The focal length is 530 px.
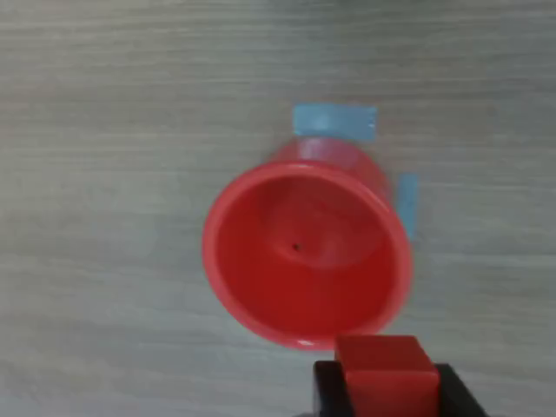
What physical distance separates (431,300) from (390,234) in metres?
0.110

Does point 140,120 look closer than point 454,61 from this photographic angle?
No

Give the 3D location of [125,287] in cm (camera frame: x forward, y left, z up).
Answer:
(35.9, 10.2, -5.2)

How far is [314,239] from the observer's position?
309 mm

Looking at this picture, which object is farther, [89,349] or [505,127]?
[89,349]

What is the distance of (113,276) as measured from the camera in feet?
1.171

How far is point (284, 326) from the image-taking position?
26.4cm

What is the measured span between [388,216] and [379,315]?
0.166ft

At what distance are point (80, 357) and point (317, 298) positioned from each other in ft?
0.673

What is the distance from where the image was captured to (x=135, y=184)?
326 millimetres

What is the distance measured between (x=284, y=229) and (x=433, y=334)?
11.2 cm

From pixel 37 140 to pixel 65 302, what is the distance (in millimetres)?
117

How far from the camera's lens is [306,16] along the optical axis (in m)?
0.268

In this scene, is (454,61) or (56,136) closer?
(454,61)

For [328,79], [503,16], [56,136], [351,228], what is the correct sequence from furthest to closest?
1. [56,136]
2. [351,228]
3. [328,79]
4. [503,16]

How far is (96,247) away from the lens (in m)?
0.350

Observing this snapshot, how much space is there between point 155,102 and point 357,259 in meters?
0.146

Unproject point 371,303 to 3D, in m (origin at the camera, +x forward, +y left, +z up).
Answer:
(0.254, -0.045, -0.045)

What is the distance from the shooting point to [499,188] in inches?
11.09

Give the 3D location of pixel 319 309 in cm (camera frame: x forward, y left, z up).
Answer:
(27.9, -2.2, -5.2)

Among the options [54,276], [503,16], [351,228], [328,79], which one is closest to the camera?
[503,16]

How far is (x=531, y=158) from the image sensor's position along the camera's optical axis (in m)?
0.273

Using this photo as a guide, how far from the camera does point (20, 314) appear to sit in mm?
387
